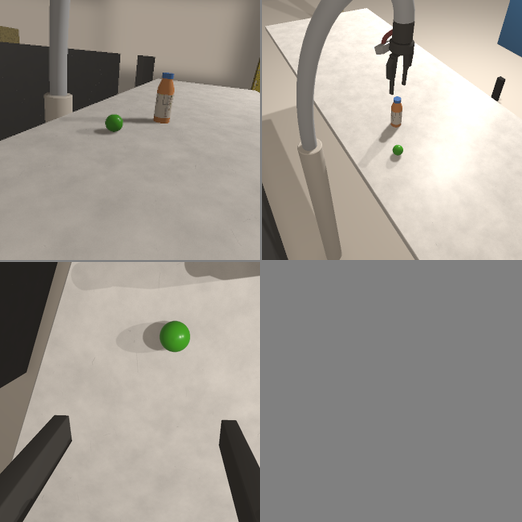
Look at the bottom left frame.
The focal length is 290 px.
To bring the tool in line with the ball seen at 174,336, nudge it right.
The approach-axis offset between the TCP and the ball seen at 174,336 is 25.1 cm.
